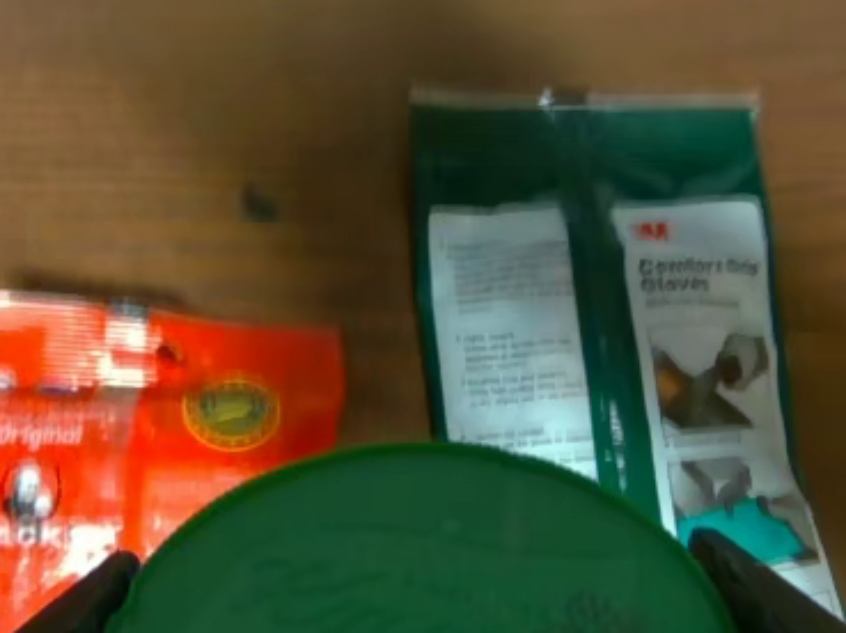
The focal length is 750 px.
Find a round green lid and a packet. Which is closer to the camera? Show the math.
Round green lid: pixel (416, 602), depth ≈ 7.0 cm
Packet: pixel (599, 310), depth ≈ 26.2 cm
Comparison: 7.0 < 26.2
Answer: round green lid
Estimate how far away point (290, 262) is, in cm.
26.3
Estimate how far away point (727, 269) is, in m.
0.27
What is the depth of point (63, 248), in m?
0.25
